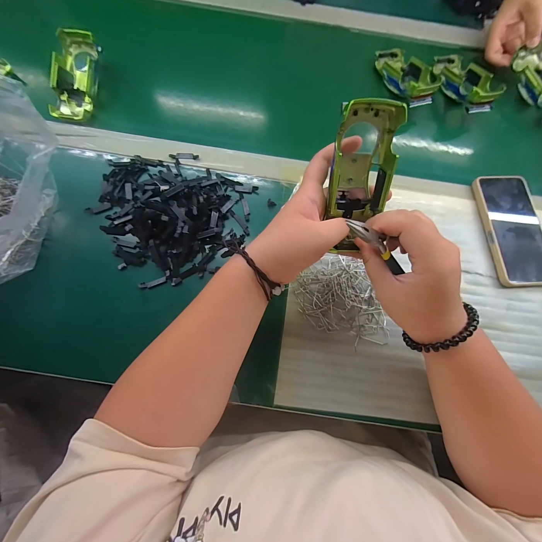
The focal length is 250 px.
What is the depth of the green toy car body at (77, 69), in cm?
38.8
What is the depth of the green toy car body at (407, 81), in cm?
42.4
